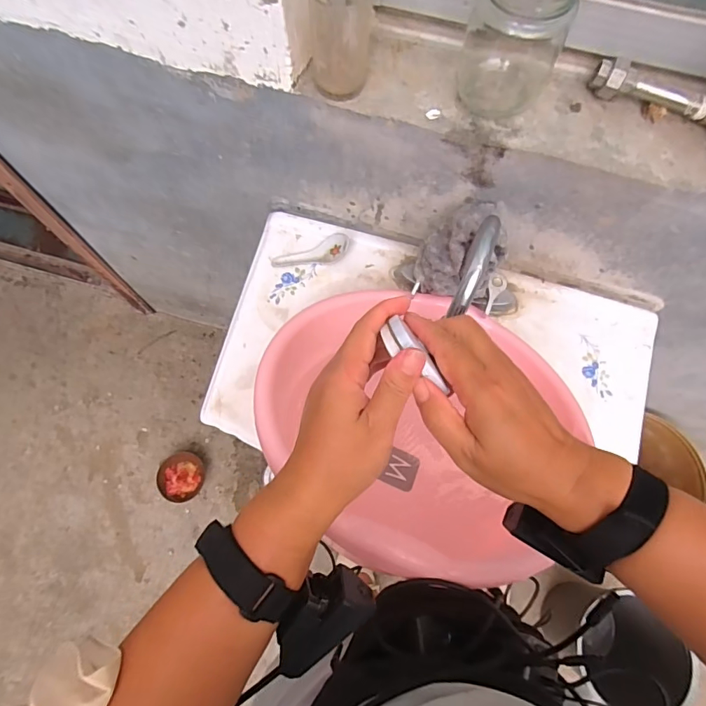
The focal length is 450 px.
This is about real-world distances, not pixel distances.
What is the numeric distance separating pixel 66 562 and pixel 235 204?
3.732 feet

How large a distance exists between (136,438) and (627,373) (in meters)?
1.28

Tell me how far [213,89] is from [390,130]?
0.692 feet

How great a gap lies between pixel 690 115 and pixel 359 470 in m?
0.52

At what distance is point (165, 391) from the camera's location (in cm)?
136.9

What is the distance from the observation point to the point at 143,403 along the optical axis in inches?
54.11

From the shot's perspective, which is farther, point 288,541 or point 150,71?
point 150,71

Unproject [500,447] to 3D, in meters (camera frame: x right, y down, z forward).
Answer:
(0.086, 0.055, 0.262)

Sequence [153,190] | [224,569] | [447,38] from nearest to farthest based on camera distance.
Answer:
1. [224,569]
2. [447,38]
3. [153,190]

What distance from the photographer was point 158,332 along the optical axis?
1.44 meters

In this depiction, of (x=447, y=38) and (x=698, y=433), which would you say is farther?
(x=698, y=433)

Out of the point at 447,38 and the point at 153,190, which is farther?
the point at 153,190

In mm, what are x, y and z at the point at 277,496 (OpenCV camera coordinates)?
(-46, 87, 275)

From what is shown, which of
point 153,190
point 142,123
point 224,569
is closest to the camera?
point 224,569

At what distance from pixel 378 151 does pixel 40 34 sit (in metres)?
0.41

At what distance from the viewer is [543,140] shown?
0.47 metres

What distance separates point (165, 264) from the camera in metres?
1.08

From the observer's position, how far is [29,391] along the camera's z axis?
138.4 cm

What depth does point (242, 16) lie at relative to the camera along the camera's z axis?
0.43 meters

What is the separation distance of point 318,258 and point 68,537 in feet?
3.75

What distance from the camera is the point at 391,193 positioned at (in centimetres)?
59.9

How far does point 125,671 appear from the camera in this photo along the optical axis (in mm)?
256

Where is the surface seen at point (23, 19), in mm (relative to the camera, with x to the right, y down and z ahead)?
(-369, -373, 506)
